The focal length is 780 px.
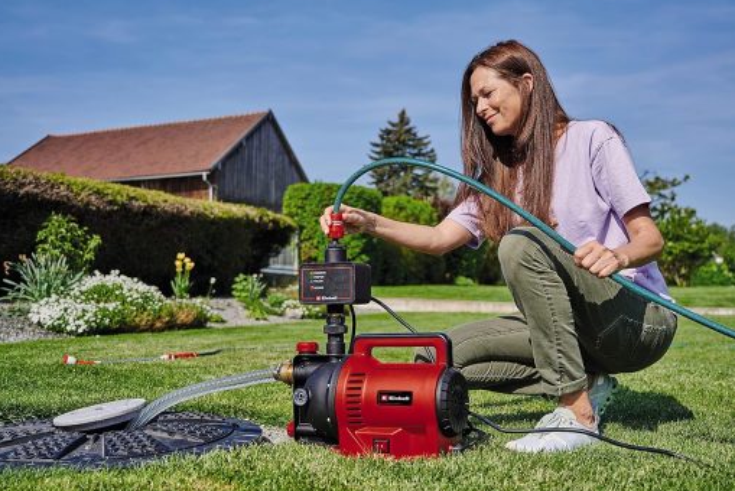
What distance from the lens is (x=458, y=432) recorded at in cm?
254

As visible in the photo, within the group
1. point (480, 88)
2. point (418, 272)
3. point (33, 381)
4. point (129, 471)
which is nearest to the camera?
point (129, 471)

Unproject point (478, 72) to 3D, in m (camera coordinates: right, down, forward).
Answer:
(0.41, -0.64, 2.89)

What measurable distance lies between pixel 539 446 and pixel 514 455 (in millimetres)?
125

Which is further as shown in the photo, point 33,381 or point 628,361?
point 33,381

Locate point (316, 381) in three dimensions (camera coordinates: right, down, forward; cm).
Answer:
(-17, 45, 258)

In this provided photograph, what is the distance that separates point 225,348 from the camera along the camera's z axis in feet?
22.3

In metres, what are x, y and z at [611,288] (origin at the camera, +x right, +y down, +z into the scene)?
(0.89, 0.15, 2.83)

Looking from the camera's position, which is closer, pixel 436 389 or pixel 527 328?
pixel 436 389

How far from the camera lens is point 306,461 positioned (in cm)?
246

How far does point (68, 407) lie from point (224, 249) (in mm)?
10494

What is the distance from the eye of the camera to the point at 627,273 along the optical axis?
285 cm

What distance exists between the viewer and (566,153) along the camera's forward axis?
9.54 feet

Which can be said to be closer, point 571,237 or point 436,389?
point 436,389

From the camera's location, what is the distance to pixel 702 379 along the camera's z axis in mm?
4819

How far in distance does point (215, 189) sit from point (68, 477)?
2393 cm

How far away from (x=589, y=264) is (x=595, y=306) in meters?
0.53

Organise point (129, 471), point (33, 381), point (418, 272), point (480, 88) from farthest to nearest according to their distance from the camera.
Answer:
1. point (418, 272)
2. point (33, 381)
3. point (480, 88)
4. point (129, 471)

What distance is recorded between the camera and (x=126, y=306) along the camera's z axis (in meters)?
8.69

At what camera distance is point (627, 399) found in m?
4.03

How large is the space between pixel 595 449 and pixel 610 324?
1.51ft

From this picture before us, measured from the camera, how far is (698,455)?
2626 mm

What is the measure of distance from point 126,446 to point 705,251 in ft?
79.5
